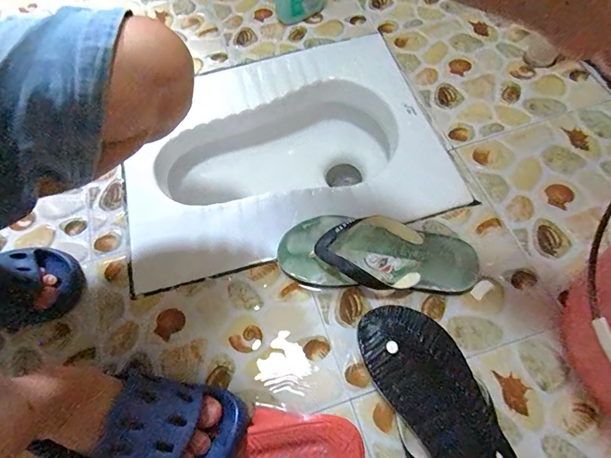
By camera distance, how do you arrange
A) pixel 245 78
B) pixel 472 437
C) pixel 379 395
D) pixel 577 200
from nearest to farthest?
pixel 472 437, pixel 379 395, pixel 577 200, pixel 245 78

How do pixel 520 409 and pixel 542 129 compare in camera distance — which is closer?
pixel 520 409

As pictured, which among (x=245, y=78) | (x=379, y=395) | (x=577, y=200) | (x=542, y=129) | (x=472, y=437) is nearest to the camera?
(x=472, y=437)

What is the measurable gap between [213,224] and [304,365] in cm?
25.3

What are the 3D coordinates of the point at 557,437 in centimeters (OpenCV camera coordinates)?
(28.9, 24.0, 44.6)

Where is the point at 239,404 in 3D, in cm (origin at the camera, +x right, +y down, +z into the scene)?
(-7.8, 20.7, 44.8)

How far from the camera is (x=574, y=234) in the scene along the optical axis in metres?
0.559

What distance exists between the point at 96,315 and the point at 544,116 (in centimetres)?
77.3

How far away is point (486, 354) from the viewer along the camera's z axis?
0.489m

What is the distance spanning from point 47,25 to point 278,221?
0.352m

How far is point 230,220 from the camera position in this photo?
594mm

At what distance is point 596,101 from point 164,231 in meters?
0.752

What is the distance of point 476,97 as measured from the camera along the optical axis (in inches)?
26.75

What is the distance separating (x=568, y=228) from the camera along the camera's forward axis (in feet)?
1.850

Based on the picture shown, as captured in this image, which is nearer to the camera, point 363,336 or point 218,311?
point 363,336

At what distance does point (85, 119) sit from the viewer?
0.364m

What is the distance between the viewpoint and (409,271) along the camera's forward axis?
52.2 centimetres

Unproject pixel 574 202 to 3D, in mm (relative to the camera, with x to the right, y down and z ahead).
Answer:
(403, -40, 583)

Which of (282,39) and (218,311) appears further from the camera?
(282,39)

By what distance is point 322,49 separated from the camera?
2.436 feet

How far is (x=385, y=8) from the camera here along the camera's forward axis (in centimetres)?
80.9

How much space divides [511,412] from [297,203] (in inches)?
15.23

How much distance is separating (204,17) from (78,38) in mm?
548
